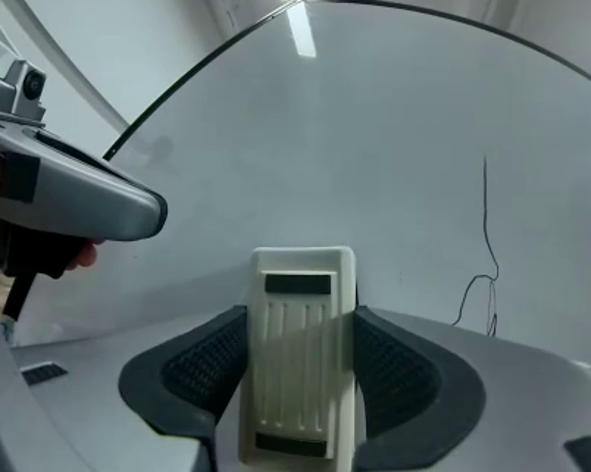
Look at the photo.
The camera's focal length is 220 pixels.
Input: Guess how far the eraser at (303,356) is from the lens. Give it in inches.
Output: About 3.7 inches.
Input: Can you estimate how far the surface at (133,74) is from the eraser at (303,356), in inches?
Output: About 112.0 inches.
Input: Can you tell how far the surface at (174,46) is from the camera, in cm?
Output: About 173.9 centimetres.
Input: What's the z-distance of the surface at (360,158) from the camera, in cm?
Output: About 15.9 centimetres.
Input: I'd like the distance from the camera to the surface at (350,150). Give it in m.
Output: About 0.163 metres.
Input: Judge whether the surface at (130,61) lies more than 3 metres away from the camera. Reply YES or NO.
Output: NO.
